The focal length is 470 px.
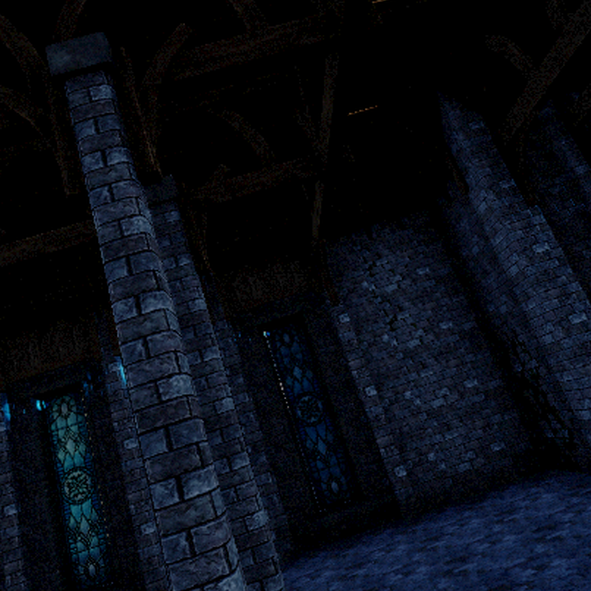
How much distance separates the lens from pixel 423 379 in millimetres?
11878

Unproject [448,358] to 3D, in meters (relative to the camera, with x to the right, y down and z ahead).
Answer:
(3.83, 1.58, 12.02)

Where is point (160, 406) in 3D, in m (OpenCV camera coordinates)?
(-1.17, 0.95, 4.02)

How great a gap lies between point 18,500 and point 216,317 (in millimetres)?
6376

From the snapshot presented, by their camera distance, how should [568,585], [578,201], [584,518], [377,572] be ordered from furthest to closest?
1. [578,201]
2. [377,572]
3. [584,518]
4. [568,585]

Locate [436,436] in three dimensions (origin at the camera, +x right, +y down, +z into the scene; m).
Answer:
(3.37, 3.39, 11.51)

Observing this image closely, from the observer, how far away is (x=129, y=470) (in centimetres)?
1119

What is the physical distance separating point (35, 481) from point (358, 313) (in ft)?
29.6

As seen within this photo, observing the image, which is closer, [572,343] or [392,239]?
[572,343]

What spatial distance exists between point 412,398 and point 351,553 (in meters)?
3.83

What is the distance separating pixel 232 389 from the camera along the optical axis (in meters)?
11.7

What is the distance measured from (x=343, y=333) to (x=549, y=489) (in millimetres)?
5427

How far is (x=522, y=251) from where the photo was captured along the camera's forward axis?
30.5ft

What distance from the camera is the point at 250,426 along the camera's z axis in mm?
11479

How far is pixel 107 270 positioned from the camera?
4.40 meters

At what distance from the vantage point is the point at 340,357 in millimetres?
12231

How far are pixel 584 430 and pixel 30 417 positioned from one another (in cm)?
1250

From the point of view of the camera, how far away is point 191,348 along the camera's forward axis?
7.25m

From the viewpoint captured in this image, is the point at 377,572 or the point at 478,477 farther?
the point at 478,477

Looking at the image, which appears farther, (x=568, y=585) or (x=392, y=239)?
(x=392, y=239)

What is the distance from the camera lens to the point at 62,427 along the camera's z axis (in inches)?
470

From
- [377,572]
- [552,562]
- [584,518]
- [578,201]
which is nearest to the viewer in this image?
[552,562]

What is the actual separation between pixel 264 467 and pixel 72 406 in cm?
526
